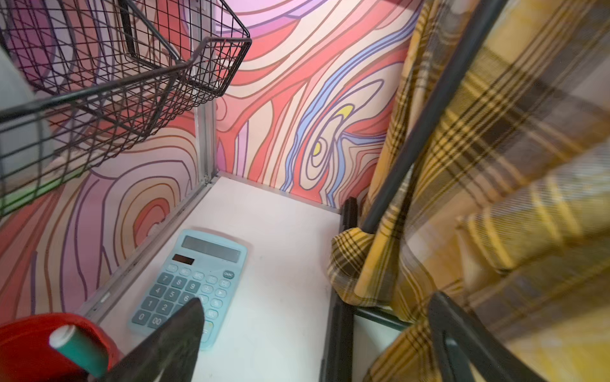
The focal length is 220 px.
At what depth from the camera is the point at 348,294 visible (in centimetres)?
35.2

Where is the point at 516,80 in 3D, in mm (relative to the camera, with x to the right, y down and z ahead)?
(186, -91, 185)

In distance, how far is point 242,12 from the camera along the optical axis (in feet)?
1.282

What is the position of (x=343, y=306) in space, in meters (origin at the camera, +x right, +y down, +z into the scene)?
(0.064, 0.179, 0.358)

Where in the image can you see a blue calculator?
[197, 275]

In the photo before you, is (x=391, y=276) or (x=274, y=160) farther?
(x=274, y=160)

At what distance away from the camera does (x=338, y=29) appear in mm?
391

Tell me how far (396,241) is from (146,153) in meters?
0.431

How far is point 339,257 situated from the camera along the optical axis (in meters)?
0.361

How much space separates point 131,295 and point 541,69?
0.534m

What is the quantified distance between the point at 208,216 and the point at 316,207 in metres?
0.256

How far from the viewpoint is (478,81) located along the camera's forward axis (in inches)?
8.31

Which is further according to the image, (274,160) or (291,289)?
(274,160)

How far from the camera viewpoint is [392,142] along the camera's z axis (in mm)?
343

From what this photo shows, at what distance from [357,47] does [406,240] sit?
0.339 metres

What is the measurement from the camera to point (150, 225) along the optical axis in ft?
1.405

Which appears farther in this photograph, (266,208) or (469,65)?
(266,208)

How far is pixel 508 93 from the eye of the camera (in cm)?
19.0
